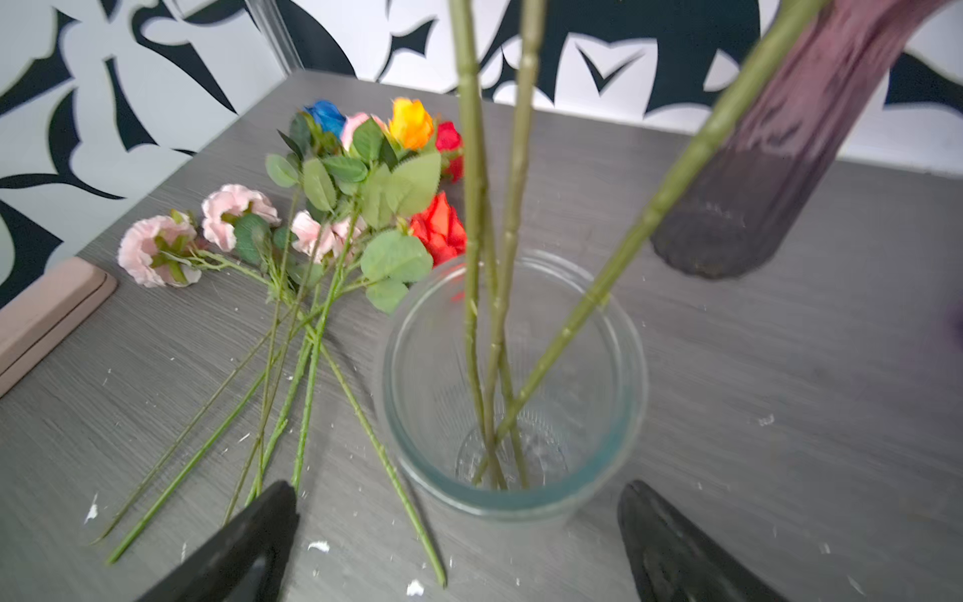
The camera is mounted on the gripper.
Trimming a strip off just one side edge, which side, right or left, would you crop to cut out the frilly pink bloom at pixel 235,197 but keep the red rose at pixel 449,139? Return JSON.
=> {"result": "left"}
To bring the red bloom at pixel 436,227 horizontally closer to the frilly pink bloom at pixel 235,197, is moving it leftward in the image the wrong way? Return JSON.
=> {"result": "no"}
